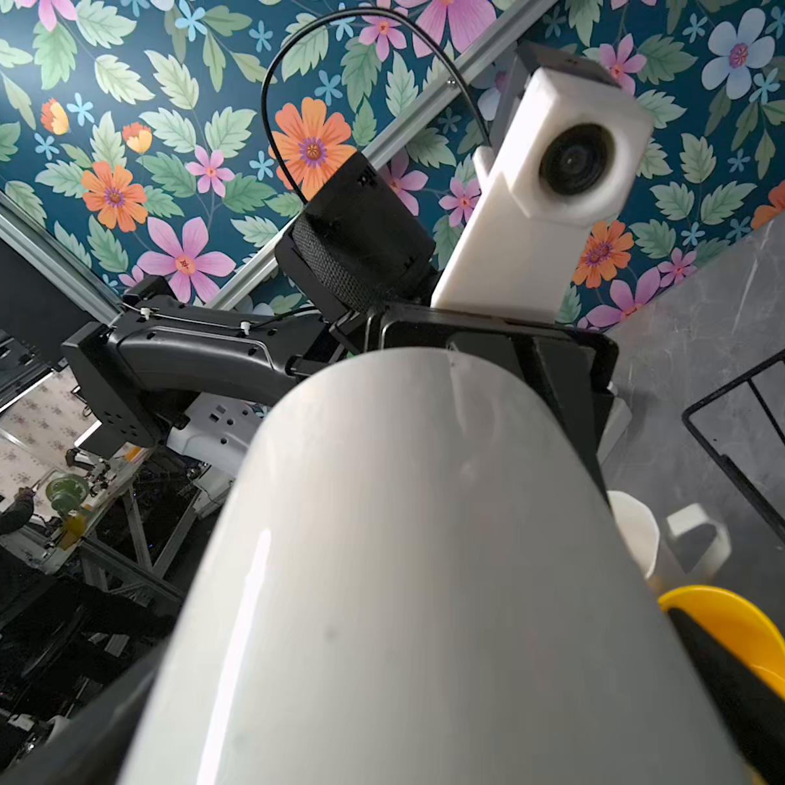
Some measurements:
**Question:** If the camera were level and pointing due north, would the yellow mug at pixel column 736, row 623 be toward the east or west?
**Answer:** east

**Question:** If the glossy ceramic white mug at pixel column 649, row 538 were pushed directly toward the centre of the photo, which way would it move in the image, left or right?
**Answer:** left

